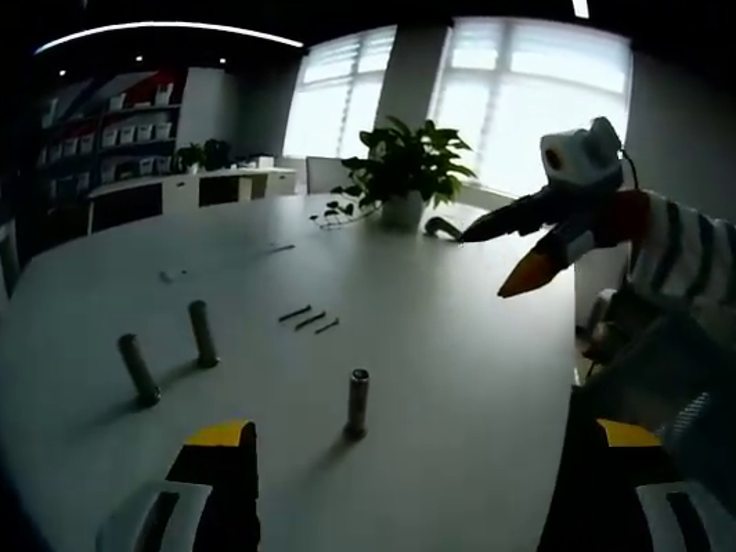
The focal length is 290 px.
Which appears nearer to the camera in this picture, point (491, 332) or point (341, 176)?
point (491, 332)

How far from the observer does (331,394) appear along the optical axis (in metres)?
0.252

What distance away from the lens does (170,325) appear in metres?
0.308

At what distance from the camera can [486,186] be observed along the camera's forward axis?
230.1 centimetres

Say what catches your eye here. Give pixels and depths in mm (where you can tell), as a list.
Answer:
- striped sleeve (714, 258)
- potted plant (401, 168): 834 mm

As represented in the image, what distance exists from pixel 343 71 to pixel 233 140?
264.0cm

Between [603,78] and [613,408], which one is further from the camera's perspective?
[603,78]

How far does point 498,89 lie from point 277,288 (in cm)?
260.0

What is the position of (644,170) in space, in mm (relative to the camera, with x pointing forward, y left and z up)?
(1355, -2002, 873)

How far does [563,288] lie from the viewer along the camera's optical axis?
60.8 cm

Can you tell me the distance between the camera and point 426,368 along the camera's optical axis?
30.0 cm

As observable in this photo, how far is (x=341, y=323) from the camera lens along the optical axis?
1.208ft

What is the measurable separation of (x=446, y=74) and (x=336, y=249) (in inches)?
102.81

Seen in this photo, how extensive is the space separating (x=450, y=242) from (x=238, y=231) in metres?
0.586

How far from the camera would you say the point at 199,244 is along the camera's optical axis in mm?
583

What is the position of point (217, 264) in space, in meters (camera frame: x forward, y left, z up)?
(0.490, 0.278, 0.024)

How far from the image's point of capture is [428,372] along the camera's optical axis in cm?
29.3

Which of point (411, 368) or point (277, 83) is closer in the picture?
point (411, 368)
